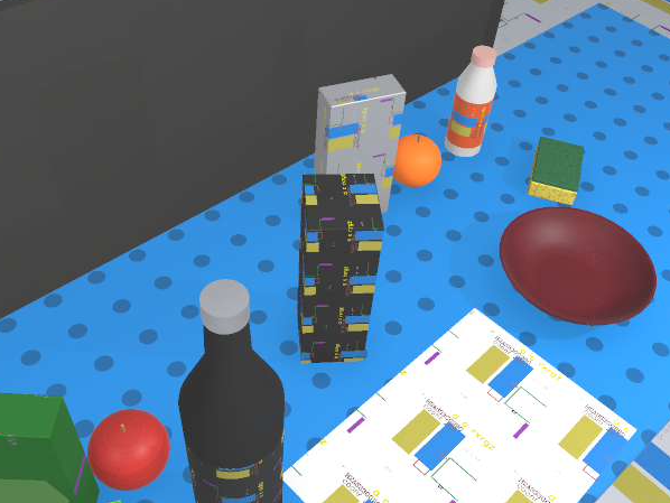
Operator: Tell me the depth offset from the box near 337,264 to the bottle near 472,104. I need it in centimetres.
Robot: 29.1 cm.
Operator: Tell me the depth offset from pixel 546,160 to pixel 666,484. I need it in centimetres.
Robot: 53.6 cm.
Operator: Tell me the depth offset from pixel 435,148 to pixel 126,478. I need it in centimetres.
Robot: -30.3 cm.
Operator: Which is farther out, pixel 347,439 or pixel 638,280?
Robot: Pixel 638,280.
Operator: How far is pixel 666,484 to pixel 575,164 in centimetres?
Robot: 87.4 cm.
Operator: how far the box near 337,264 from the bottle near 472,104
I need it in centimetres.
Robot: 39.4 cm.
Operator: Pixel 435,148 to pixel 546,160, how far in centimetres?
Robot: 15.7 cm.
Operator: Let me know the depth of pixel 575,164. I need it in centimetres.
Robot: 98.5 cm.
